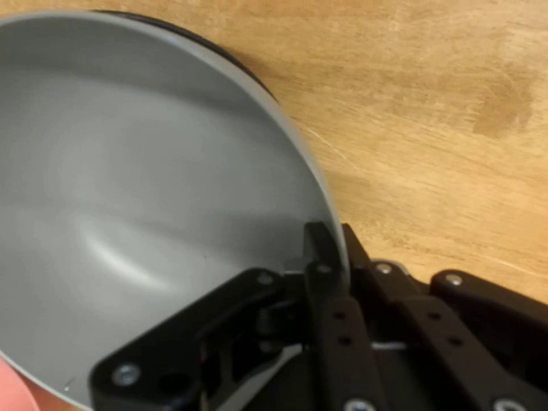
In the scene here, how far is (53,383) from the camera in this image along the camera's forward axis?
0.19 meters

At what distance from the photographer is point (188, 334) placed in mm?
95

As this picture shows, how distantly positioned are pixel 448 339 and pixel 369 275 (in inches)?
1.50

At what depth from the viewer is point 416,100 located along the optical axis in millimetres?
232

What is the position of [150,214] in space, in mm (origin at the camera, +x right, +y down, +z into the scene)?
(-63, 5, 211)

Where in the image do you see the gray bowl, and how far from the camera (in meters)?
[113, 149], 0.192 meters

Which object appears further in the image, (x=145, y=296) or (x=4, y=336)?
(x=145, y=296)

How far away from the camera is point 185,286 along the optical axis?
8.77 inches

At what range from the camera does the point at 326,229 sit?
0.16 meters

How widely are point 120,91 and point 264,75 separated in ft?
0.27

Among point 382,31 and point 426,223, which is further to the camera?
point 426,223

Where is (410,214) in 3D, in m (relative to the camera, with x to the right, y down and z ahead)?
(0.081, 0.006, 0.255)

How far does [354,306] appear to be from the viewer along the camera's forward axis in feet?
0.34

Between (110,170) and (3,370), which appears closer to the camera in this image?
(110,170)

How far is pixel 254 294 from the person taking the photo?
0.369 feet

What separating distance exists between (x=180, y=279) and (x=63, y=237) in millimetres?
64

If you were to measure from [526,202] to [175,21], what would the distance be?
0.22m

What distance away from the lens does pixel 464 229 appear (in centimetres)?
26.1
